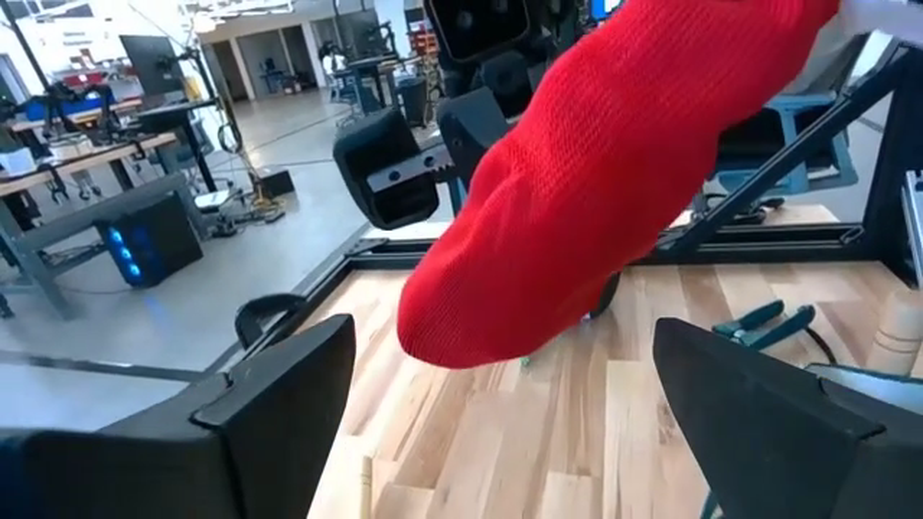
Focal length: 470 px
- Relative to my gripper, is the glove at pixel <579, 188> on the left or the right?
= right
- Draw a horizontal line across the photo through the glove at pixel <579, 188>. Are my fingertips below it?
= Yes.
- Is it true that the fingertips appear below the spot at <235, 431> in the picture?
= No.
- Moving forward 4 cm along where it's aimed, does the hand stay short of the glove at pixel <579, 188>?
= No.
